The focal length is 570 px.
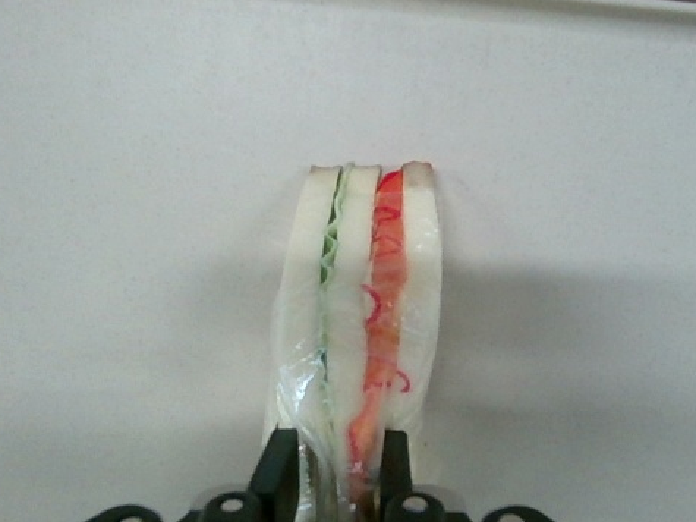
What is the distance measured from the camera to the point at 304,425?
6.24 inches

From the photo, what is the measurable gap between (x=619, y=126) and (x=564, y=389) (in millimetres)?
105

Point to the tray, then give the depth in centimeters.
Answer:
(87,211), 22.1 centimeters

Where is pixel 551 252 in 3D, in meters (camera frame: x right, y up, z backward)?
(0.080, 0.003, -0.217)

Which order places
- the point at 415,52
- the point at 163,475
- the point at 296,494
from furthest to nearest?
the point at 163,475
the point at 415,52
the point at 296,494

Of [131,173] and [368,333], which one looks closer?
[368,333]

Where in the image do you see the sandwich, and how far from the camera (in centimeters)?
[365, 299], 17.0 centimeters

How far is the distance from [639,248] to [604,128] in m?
0.05

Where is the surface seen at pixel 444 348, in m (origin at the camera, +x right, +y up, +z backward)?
(0.039, -0.035, -0.225)

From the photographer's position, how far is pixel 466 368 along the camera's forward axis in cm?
22.6

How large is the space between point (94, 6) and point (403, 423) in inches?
7.05

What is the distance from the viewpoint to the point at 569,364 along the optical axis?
8.82 inches

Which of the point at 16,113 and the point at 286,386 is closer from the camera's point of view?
the point at 286,386

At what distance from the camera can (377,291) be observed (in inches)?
6.72

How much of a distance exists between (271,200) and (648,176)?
14.4 cm

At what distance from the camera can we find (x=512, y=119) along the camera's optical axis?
21.0cm

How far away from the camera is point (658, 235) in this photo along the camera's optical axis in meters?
0.21

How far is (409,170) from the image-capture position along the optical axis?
0.21m

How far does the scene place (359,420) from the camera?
15.8cm
